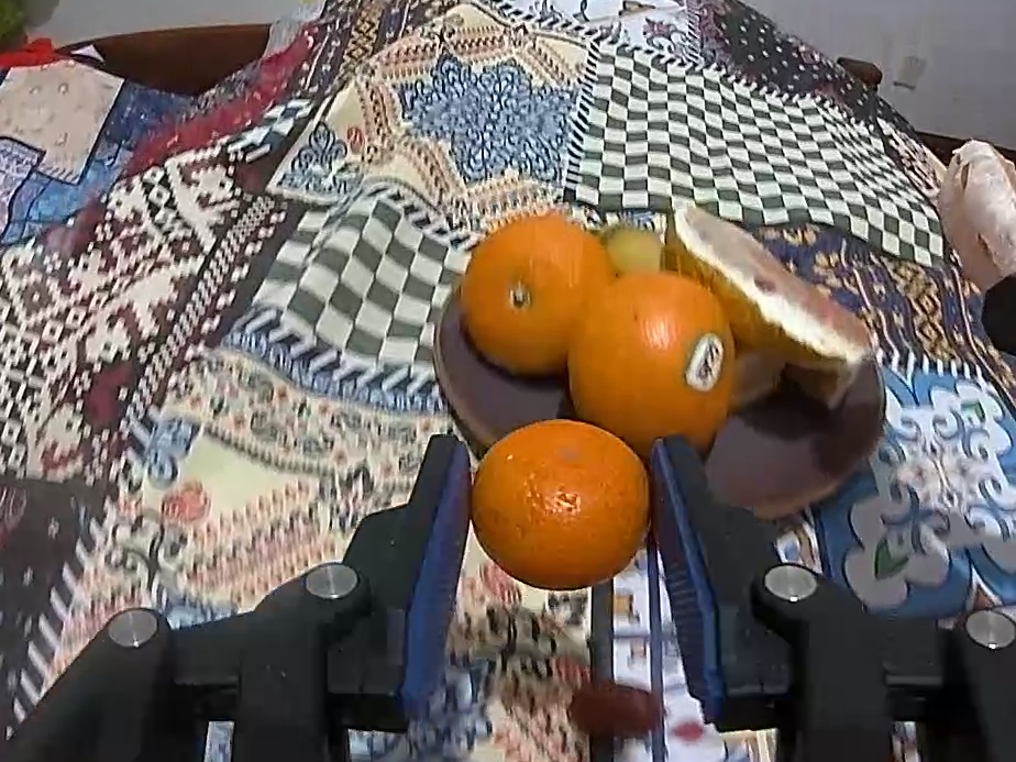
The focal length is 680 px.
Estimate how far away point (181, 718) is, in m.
0.055
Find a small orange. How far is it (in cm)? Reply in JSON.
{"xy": [561, 505], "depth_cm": 10.9}
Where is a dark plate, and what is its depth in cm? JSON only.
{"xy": [795, 455], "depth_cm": 24.9}
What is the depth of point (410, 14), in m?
0.538
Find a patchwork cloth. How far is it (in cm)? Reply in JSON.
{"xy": [146, 345], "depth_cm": 24.1}
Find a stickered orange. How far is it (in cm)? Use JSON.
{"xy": [652, 362], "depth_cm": 21.1}
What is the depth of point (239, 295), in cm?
27.1
